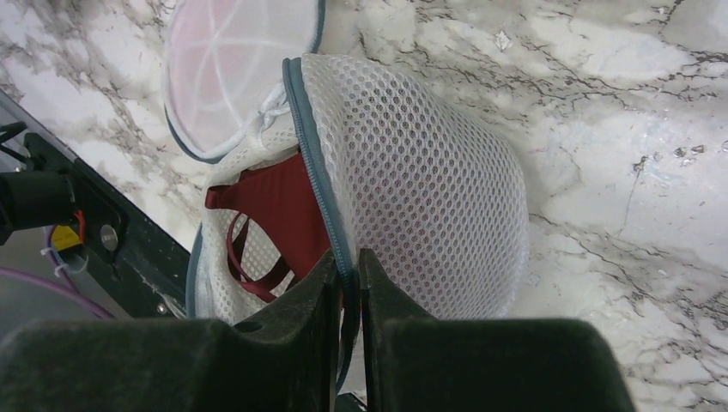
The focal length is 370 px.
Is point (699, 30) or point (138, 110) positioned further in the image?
point (138, 110)

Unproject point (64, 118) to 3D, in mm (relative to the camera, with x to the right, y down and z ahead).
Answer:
(-346, -104, 421)

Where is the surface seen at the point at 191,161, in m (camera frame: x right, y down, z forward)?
(-0.161, -0.043, 0.340)

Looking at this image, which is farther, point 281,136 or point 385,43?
point 385,43

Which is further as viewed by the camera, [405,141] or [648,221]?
[648,221]

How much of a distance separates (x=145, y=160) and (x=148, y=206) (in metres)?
0.047

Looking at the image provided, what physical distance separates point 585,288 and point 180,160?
1.117 feet

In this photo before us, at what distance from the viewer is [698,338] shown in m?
0.193

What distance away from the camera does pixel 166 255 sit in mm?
377

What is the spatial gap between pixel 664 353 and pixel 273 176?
239 millimetres

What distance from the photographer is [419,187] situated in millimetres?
160

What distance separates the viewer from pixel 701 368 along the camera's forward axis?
0.637ft

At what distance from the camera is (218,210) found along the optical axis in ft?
0.727

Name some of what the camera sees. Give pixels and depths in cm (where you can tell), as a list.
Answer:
- red bra (283,215): 23.0 cm
- white mesh dome (421,172)

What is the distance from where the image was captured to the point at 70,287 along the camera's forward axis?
0.466 metres

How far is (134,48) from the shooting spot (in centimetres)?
34.9

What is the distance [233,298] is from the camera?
22.4 cm

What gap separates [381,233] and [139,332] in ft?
0.407
